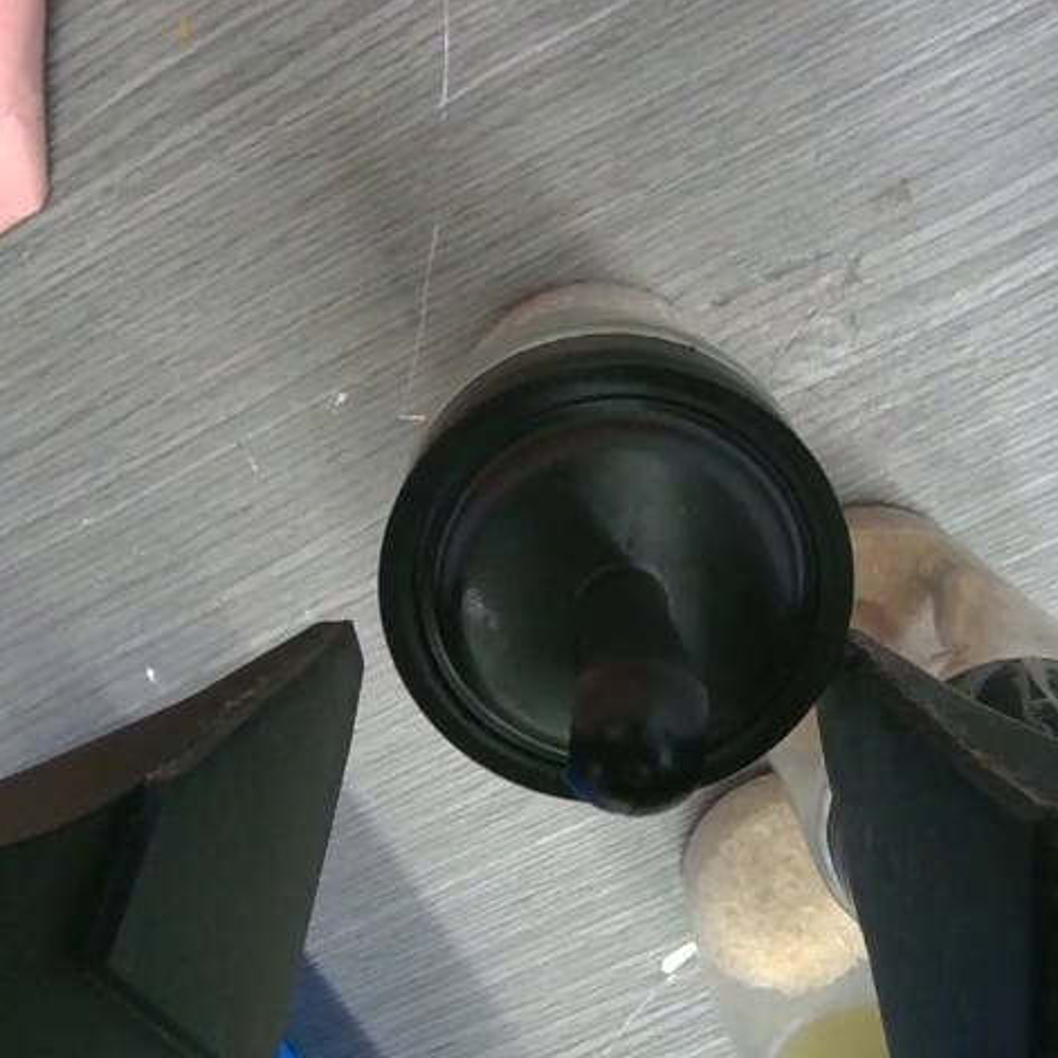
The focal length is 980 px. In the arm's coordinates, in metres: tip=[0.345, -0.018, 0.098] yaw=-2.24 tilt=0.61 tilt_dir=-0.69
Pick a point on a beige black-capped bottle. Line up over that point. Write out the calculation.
Beige black-capped bottle: at (614, 587)
Spot straight below the gripper: (579, 648)
Offset right in the picture ≈ 0.004 m
Offset up in the picture ≈ 0.019 m
Picture right, in the arm's axes = (cos(yaw), sin(yaw)) = (cos(-2.24), sin(-2.24)) = (-0.620, -0.784)
Picture up, in the arm's axes = (-sin(yaw), cos(yaw)) = (0.784, -0.620)
Move = offset right × picture right + offset up × picture up = 0.004 × (-0.620, -0.784) + 0.019 × (0.784, -0.620) = (0.012, -0.015) m
New position = tip + move = (0.345, -0.018) + (0.012, -0.015) = (0.357, -0.033) m
Distance to move = √(0.012² + (-0.015)²) = 0.019 m
Lined up before moving (within 0.02 m)? 0.019 < 0.02, so yes
